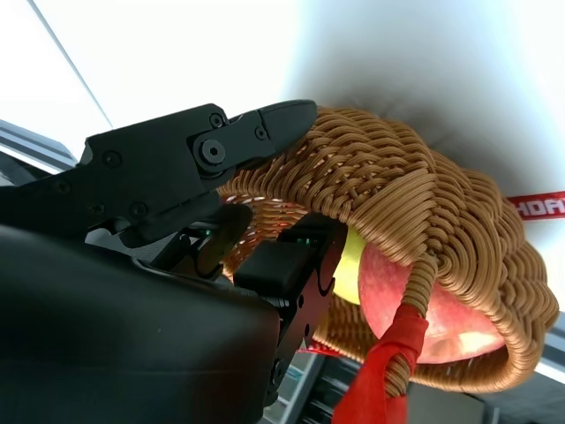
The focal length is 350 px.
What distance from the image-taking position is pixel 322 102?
0.218 m

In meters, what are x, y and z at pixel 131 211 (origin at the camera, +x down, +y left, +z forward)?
(-0.001, 0.034, 0.078)

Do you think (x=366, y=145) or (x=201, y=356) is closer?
(x=201, y=356)

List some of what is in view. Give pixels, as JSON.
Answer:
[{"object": "apple", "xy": [459, 328]}]

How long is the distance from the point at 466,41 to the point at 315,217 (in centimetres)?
10.4

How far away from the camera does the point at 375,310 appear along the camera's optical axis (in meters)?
0.175

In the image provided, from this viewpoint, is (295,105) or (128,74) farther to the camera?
(128,74)

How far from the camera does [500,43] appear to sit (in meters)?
0.147

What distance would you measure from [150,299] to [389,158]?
0.343 ft

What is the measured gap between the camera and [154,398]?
0.064 m

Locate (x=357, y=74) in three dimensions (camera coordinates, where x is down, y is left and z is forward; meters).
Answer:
(-0.077, -0.040, 0.191)

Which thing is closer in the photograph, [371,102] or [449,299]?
[449,299]

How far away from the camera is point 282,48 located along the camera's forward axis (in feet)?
0.654

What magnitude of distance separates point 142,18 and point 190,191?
203mm

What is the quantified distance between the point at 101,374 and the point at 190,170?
47 millimetres

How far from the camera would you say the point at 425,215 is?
12.9 centimetres

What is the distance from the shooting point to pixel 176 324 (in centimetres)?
6.4

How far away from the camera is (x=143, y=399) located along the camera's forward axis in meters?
0.063
